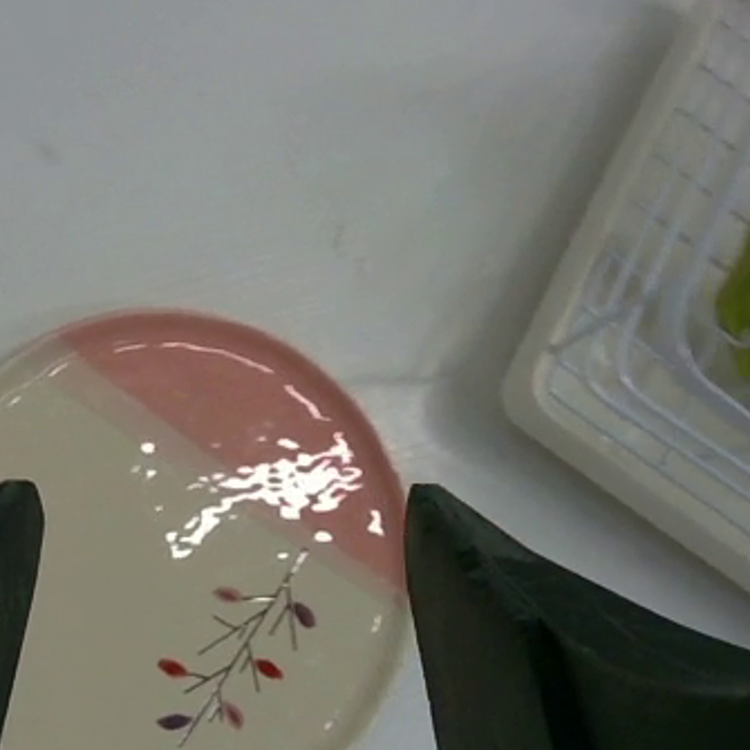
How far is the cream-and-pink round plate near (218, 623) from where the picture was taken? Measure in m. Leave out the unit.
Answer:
0.351
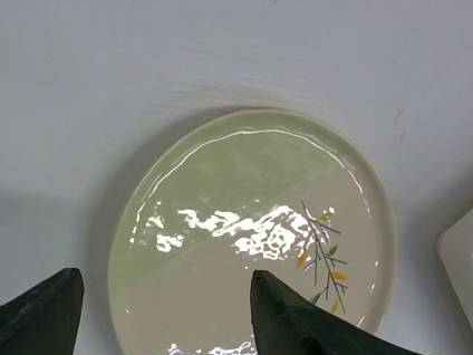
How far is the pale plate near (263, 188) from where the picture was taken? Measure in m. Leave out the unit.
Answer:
0.281
